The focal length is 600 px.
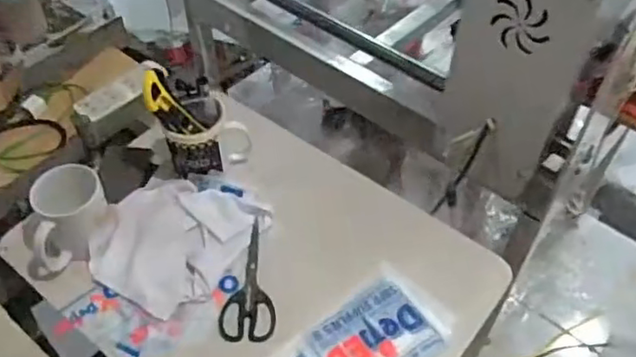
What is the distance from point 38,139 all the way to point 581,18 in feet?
2.428

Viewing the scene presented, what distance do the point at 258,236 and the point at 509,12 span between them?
410mm

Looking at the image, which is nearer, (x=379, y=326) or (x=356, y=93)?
(x=379, y=326)

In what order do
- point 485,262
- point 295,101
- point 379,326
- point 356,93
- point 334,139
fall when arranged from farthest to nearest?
point 295,101, point 334,139, point 356,93, point 485,262, point 379,326

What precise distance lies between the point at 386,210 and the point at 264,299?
20.9 cm

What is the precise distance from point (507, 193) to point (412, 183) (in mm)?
465

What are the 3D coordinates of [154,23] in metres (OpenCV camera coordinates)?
(-0.384, -0.363, 1.400)

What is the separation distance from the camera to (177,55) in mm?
1293

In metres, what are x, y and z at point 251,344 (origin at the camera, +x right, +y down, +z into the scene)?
(-0.075, 0.186, 0.668)

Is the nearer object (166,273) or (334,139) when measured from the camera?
(166,273)

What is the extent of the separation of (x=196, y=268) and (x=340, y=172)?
0.238 m

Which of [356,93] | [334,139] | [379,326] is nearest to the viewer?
[379,326]

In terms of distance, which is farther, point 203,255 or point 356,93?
point 356,93

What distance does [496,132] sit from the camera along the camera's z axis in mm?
819

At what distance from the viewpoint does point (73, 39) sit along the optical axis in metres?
0.991

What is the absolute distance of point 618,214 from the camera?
167.9cm

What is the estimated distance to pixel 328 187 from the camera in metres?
0.820

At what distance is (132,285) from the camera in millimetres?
706

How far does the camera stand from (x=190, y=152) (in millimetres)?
768

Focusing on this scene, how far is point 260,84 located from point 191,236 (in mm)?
951

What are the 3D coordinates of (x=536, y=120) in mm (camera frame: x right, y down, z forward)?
(287, -75, 787)

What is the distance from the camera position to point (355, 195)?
0.818m

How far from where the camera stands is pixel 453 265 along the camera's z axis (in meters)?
0.766
